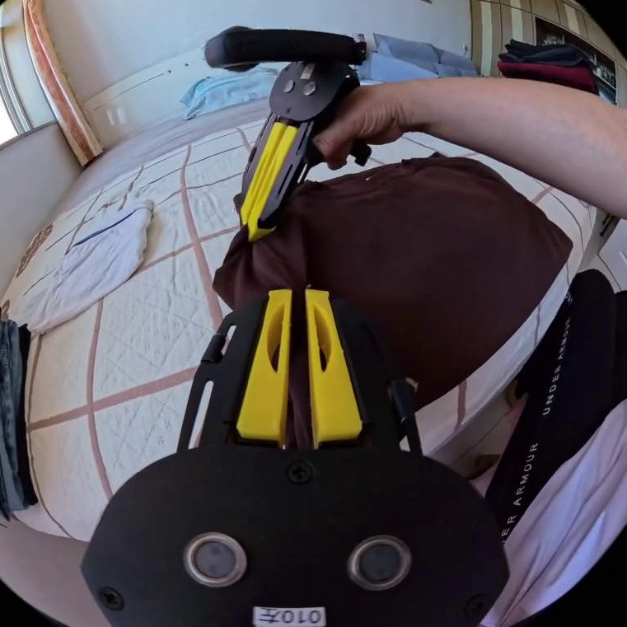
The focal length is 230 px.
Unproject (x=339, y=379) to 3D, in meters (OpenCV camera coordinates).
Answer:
(0.009, 0.023, 0.079)

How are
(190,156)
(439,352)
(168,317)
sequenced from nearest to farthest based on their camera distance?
(439,352)
(168,317)
(190,156)

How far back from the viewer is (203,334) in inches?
9.55

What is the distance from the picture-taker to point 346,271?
10.37 inches

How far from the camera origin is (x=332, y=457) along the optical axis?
53mm

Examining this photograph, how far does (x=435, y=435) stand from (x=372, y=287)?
7.46 inches

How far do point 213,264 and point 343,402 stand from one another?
0.288 m

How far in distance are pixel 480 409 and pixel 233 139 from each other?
947 mm

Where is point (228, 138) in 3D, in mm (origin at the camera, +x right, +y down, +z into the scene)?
(-291, -620, 636)

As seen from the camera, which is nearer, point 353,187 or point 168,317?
point 168,317

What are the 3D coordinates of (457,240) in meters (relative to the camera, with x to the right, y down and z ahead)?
(0.198, -0.094, 0.272)

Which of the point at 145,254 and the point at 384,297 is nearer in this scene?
the point at 384,297

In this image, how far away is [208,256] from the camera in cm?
31.1

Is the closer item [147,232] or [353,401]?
[353,401]

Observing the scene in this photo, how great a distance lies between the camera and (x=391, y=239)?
28.3cm

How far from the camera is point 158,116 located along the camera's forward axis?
4.122 feet

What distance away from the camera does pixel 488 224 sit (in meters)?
0.280

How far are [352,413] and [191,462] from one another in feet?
0.161

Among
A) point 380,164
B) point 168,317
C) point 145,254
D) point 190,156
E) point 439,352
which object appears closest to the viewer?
point 439,352

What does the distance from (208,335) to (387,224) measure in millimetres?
271

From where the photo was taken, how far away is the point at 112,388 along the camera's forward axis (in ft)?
0.691

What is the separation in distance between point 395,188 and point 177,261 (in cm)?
37.4

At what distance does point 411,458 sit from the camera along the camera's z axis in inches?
2.07
